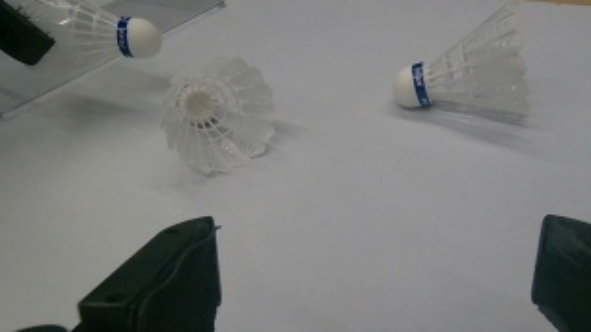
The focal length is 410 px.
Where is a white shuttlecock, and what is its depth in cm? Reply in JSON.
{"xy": [219, 125], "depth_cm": 22.4}
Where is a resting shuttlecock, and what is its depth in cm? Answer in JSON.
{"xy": [94, 36], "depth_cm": 25.6}
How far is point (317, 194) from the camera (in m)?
0.211
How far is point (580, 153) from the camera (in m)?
0.215
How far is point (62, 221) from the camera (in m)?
0.219
